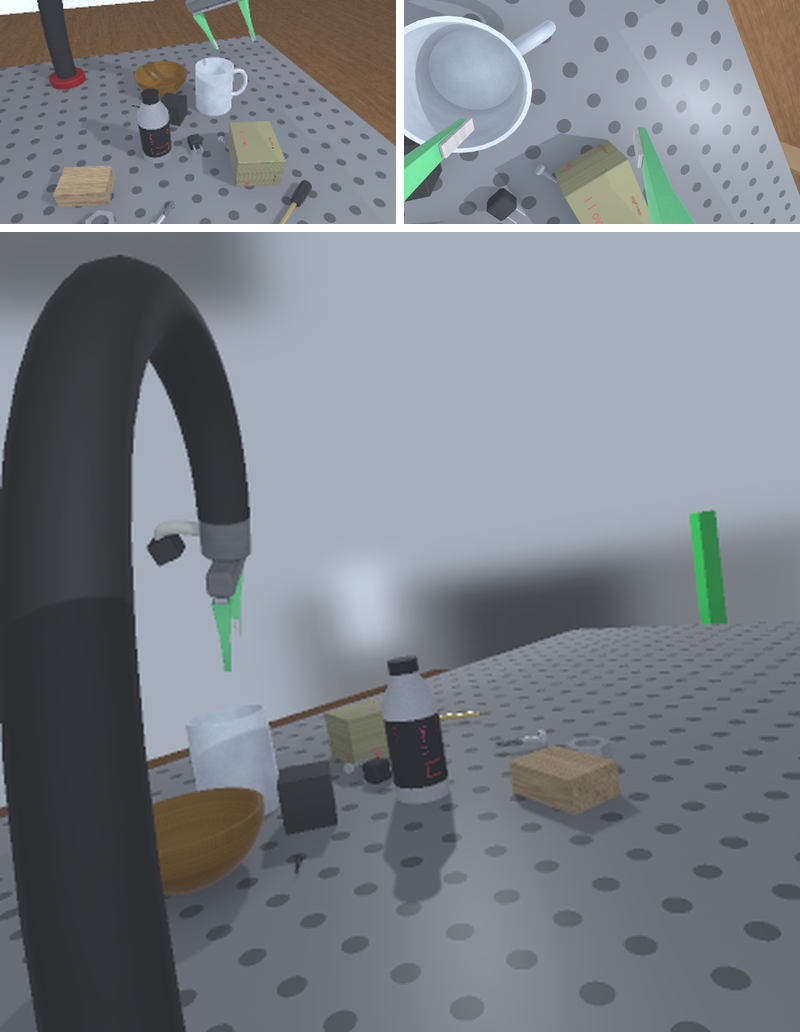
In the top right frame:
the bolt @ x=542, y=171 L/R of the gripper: left
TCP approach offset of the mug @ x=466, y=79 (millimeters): 123
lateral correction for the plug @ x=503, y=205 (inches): left by 3
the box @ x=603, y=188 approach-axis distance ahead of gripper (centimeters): 10
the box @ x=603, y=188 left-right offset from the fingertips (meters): right by 0.02
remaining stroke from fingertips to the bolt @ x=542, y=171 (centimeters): 12
